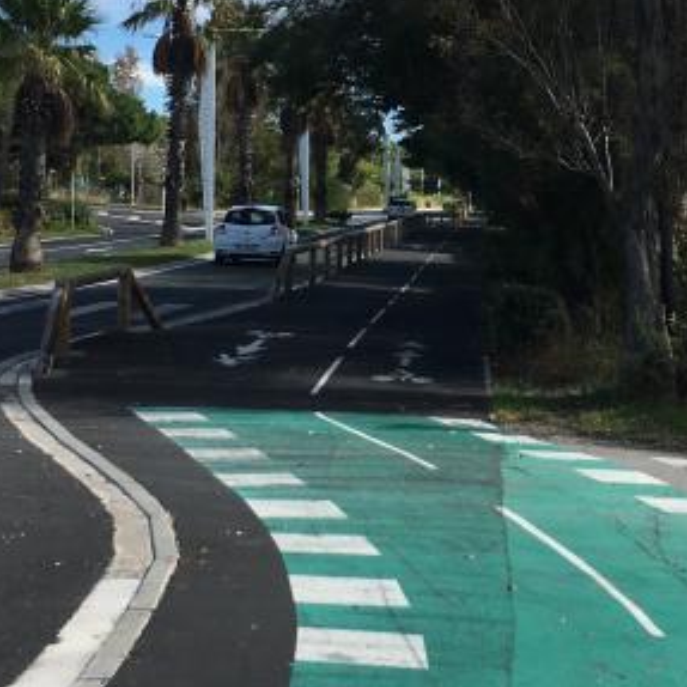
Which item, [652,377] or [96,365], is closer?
[652,377]

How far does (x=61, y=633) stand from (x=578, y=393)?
10.6m

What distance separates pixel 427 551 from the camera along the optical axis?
8712 millimetres

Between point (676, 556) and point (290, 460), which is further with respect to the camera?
point (290, 460)

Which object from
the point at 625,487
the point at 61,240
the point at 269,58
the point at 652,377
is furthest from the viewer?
the point at 61,240

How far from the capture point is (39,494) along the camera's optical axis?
10.2 m

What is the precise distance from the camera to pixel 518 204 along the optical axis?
2401 centimetres

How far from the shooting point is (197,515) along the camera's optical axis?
9627 mm

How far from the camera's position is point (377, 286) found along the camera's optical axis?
3619 cm

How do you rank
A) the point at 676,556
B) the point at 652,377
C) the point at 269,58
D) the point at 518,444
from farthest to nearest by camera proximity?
the point at 269,58, the point at 652,377, the point at 518,444, the point at 676,556

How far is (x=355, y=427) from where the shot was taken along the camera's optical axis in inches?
553

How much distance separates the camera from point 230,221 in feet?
142

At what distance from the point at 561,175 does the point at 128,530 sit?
14.3 m

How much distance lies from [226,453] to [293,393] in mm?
4114

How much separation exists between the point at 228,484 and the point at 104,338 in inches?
446

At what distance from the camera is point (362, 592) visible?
7.70m

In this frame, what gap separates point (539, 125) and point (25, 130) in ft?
63.3

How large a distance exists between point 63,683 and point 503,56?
1351 cm

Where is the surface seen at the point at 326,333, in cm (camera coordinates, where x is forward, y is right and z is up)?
(2345, -26, 16)

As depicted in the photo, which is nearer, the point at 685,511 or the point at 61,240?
the point at 685,511

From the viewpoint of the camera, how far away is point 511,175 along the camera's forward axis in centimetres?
2283

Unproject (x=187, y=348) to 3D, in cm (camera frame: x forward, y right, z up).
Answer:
(2077, -216, -6)

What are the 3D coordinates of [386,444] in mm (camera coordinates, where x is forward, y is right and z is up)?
(13007, 380, -877)
